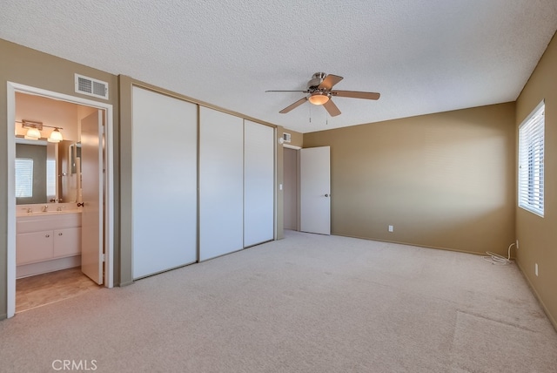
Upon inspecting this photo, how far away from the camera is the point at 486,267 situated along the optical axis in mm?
3695

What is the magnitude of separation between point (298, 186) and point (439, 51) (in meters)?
4.41

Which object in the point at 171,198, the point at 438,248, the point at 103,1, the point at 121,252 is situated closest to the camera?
the point at 103,1

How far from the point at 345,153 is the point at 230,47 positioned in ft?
13.1

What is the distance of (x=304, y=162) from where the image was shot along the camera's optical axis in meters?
6.38

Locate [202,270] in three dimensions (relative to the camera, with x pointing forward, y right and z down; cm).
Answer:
(362, -108, 120)

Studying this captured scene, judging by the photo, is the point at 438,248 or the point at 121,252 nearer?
the point at 121,252

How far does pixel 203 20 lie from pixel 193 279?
2.86 m

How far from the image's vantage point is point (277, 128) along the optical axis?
18.2 ft

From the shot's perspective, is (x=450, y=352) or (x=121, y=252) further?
(x=121, y=252)

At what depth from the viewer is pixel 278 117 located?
4.88 meters

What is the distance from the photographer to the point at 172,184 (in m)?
3.60

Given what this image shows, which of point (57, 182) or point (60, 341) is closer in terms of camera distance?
point (60, 341)

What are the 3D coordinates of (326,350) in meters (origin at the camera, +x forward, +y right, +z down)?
(1.89, 0.36, 1.22)

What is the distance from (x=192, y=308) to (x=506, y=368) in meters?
2.52

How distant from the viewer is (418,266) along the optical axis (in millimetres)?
3783

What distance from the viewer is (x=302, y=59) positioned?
8.64ft

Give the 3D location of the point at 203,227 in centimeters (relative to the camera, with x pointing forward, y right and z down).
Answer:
(403, -119, 66)

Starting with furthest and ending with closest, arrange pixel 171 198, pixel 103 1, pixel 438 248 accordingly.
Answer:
pixel 438 248
pixel 171 198
pixel 103 1

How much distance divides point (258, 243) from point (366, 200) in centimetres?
253

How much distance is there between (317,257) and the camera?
4.26 metres

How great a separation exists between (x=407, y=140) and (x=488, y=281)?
278 centimetres

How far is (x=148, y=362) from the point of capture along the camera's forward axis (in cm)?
176
